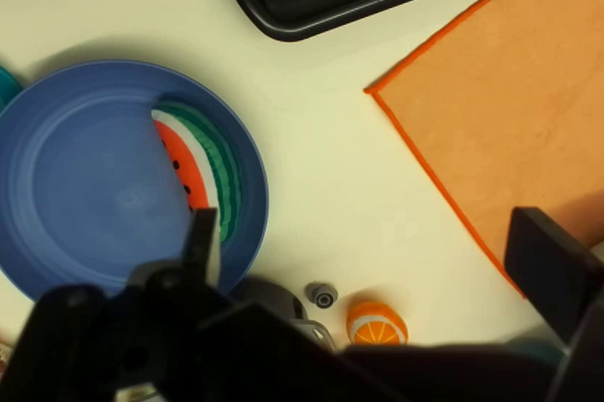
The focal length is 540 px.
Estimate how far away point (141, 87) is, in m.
0.456
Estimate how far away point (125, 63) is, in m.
0.431
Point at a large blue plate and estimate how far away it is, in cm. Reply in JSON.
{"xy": [81, 197], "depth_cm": 49.3}
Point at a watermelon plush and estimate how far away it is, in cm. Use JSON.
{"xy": [194, 141], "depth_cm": 43.0}
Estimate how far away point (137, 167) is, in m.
0.488
